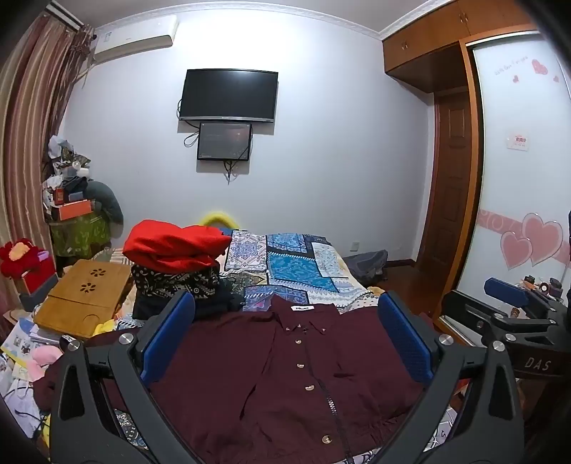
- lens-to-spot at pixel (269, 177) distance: 1.7 m
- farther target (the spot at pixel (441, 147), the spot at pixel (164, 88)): the spot at pixel (441, 147)
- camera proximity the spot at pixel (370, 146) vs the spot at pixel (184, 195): the spot at pixel (184, 195)
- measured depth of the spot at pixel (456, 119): 1.5 m
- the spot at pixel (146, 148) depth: 1.4 m
